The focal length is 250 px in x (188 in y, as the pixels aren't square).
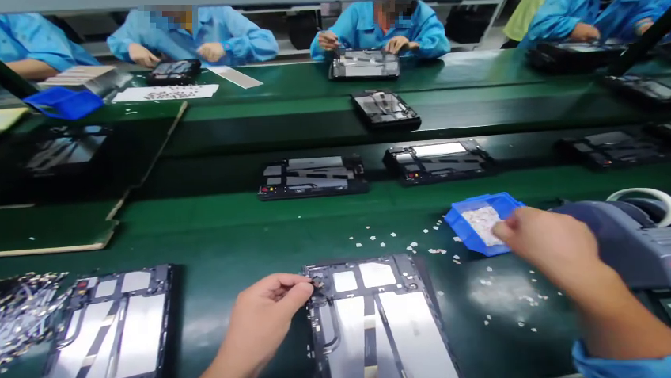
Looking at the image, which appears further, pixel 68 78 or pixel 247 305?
pixel 68 78

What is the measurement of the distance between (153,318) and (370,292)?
339 millimetres

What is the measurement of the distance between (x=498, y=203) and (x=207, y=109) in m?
0.916

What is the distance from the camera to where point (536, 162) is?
0.642m

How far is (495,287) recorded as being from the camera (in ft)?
1.331

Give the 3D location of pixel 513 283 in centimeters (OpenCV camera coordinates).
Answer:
(31.5, 21.9, 41.2)

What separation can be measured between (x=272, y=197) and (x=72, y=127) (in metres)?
0.578

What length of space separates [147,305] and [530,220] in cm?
57.5

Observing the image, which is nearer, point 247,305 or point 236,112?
point 247,305

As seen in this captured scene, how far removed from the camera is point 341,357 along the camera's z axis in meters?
0.252

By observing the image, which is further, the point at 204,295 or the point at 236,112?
the point at 236,112

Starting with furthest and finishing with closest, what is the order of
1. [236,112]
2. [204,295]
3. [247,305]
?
1. [236,112]
2. [204,295]
3. [247,305]

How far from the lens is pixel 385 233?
1.601 feet

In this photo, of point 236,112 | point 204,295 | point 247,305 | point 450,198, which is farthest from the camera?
point 236,112

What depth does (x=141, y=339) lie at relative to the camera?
0.338 meters

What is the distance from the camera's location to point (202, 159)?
785mm

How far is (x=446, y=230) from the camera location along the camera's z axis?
19.62 inches

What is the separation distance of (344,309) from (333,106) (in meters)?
0.819

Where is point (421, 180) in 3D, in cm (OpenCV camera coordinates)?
(20.1, -2.6, 58.8)

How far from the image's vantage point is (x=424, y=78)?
3.540 feet

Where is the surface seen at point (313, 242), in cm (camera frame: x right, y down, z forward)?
(-4.3, 13.7, 47.3)

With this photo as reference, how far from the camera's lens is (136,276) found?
1.355ft

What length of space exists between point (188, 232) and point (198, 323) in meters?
0.224
